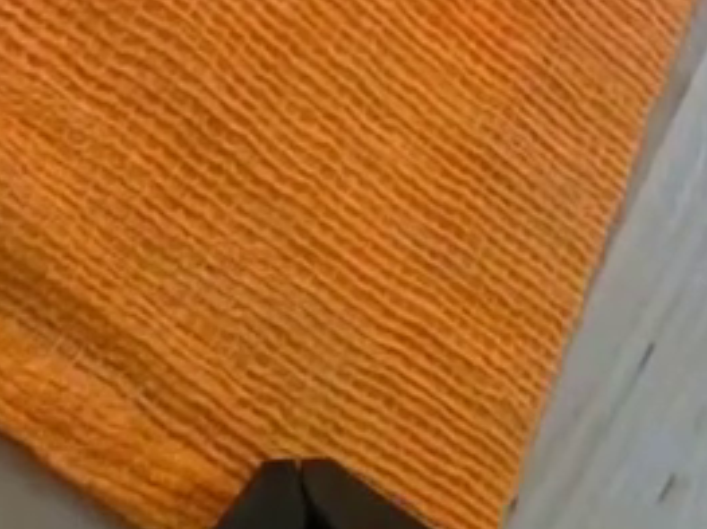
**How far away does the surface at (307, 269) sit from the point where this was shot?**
approx. 0.113 m

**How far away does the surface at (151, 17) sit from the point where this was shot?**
approx. 0.107 m

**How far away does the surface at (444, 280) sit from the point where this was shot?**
approx. 0.125 m

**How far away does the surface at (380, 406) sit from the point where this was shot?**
approx. 0.116 m

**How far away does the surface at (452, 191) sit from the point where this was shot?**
approx. 0.128 m

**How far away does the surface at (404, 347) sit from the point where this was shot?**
approx. 0.119 m

